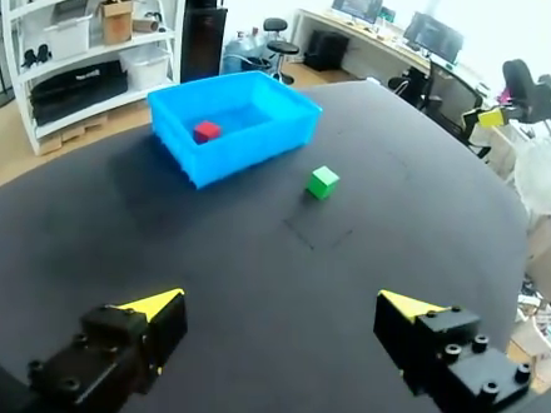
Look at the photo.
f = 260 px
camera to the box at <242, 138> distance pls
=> about 32.0 cm
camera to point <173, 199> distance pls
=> about 31.4 cm
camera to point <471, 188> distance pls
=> about 49.7 cm
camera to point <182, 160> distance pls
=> about 33.2 cm
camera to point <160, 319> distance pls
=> about 8.7 cm
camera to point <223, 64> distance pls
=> about 201.1 cm
